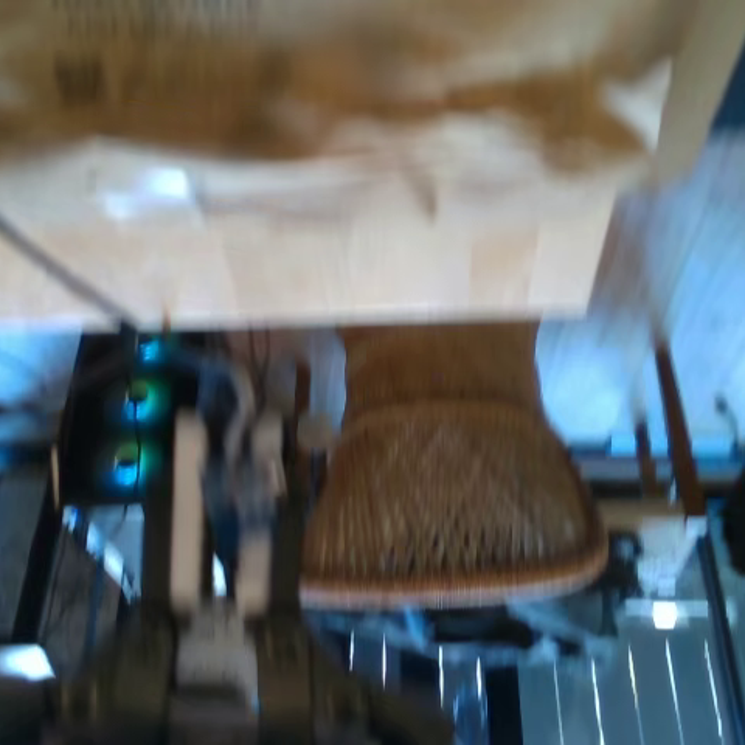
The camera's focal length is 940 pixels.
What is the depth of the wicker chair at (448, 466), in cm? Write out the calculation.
Real span ≈ 41.0 cm
Opposite edges: (326, 468), (572, 464)
Apparent span = √((572 − 326)² + (468 − 464)²) = 246 px
Distance = focal length × real span ÷ apparent span = 940 × 41.0 ÷ 246 = 156.7 cm
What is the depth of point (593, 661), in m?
1.98
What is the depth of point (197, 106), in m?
0.47
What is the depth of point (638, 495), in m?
1.97
